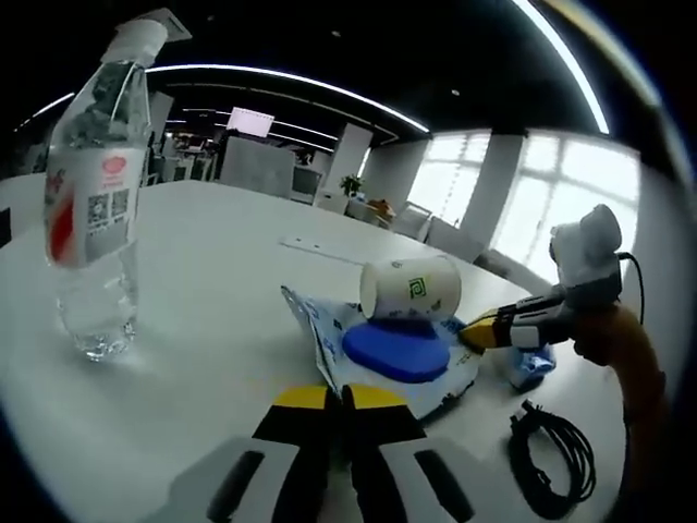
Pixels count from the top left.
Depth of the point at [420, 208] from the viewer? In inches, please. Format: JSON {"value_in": 100.2}
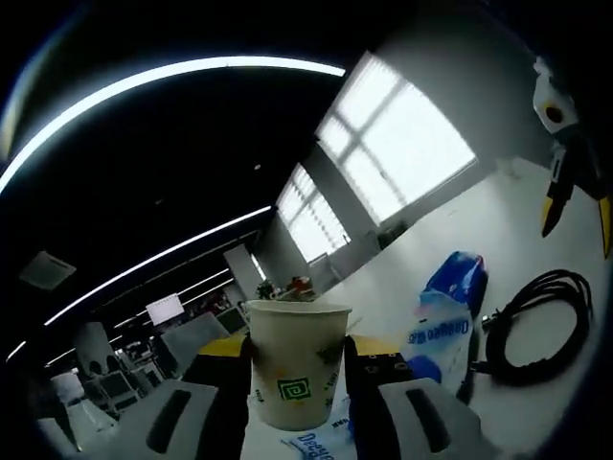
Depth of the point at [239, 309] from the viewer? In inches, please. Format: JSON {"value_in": 94.1}
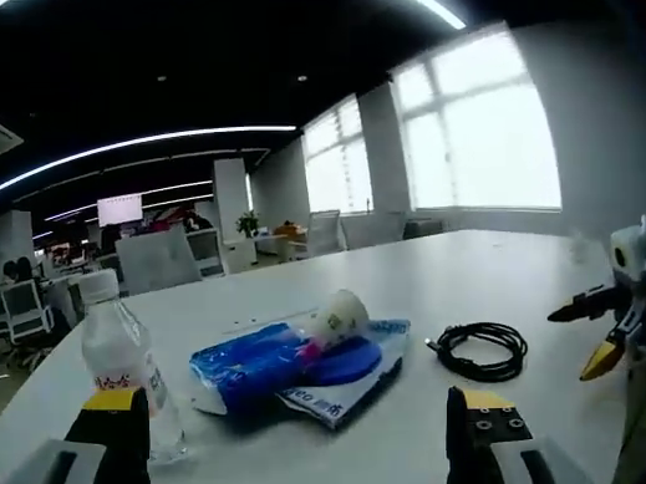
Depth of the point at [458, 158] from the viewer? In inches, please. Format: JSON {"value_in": 89.4}
